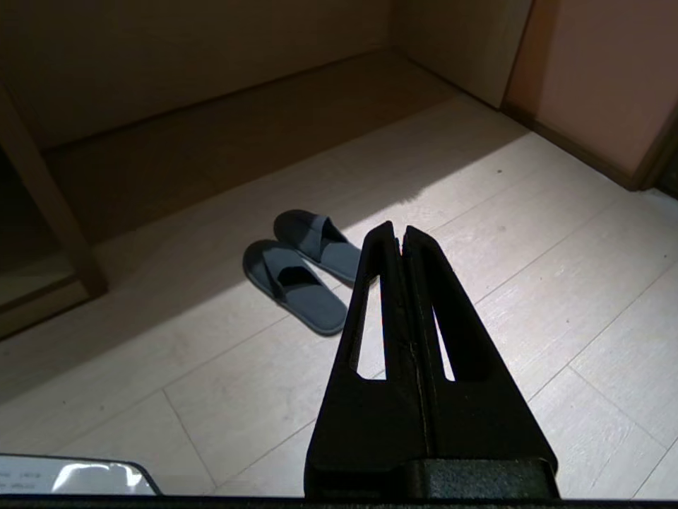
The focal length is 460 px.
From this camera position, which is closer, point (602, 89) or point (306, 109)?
point (602, 89)

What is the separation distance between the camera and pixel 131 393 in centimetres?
77.2

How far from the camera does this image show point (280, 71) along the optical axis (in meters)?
1.469

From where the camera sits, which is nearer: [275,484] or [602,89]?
[275,484]

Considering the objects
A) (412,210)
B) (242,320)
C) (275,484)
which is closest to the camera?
(275,484)

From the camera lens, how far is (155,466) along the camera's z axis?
0.695 m

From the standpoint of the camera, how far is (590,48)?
110.2 cm

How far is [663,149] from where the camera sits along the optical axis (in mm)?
1066

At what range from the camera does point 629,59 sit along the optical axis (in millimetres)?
1040

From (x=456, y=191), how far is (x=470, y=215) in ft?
0.298

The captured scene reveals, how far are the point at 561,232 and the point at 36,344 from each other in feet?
3.626

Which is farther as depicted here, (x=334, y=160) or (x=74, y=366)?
(x=334, y=160)

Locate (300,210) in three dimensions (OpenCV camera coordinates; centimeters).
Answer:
(-8.6, -10.1, 104.4)

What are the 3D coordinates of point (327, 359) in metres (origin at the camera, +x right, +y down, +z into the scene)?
(-0.020, 0.188, 0.822)

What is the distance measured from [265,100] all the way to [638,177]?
41.92 inches

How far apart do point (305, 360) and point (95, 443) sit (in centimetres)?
34.6

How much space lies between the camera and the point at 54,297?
843mm

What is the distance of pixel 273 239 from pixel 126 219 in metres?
0.335

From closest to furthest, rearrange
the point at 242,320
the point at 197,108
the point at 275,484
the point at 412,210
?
the point at 275,484 → the point at 242,320 → the point at 412,210 → the point at 197,108

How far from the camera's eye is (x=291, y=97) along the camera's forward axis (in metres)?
1.416

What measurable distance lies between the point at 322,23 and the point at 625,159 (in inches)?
38.82

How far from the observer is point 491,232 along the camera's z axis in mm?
1046

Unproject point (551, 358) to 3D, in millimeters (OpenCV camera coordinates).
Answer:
(396, 194, 827)
